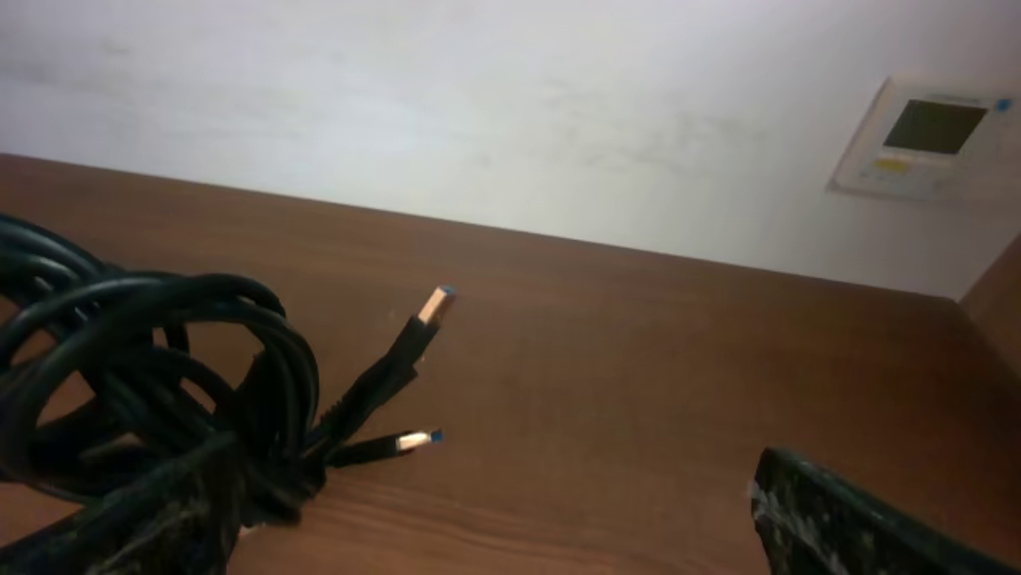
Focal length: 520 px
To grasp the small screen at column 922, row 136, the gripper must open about 5.6 centimeters.
